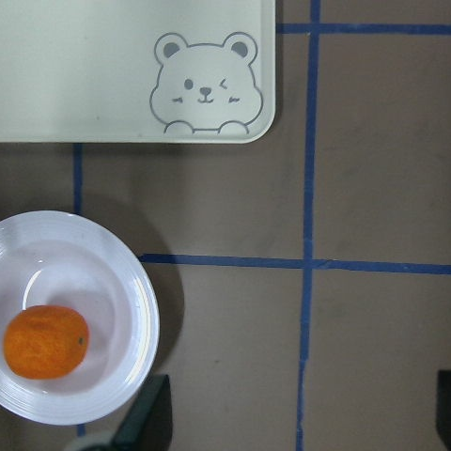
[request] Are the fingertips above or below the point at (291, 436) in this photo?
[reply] above
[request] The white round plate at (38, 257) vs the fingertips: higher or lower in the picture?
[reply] higher
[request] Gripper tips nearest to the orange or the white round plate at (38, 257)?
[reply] orange
